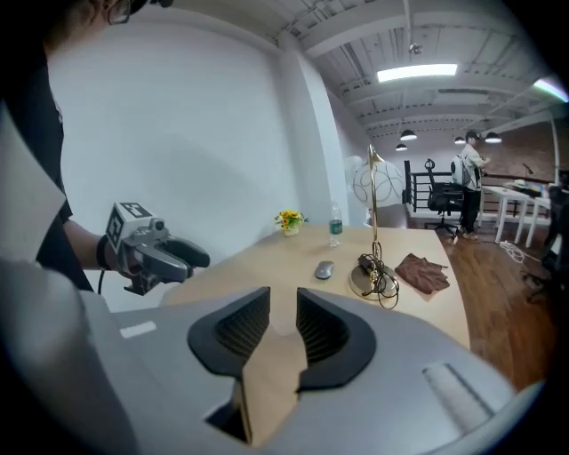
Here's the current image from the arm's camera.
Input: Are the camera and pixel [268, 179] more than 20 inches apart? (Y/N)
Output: Y.
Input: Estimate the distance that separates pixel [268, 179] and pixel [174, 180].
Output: 24.2 inches.
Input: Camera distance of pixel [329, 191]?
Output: 45.8 inches.
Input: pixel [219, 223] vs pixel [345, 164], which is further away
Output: Pixel [345, 164].
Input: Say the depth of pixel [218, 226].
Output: 28.0 inches.
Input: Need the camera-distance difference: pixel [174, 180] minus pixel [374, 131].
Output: -135.1 inches.
